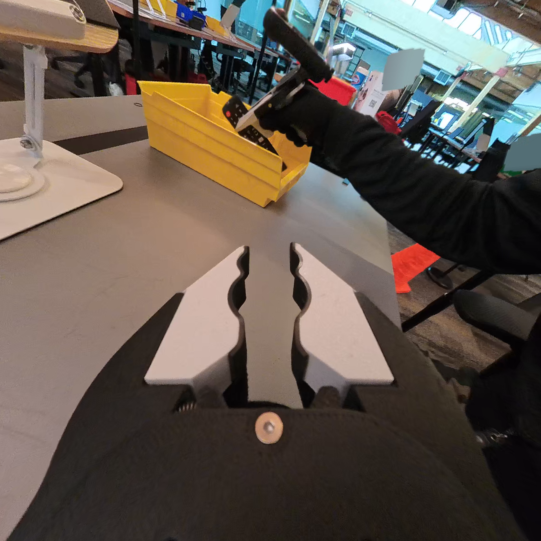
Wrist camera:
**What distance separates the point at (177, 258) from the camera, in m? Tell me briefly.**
0.289 m or so.

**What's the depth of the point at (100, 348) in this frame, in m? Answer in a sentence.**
Its depth is about 0.196 m.

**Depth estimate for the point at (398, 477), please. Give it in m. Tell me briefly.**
0.042 m from the camera.

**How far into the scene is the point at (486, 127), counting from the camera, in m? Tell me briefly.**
Close to 3.282 m.

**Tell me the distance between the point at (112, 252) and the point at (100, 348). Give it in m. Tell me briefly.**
Close to 0.116 m.

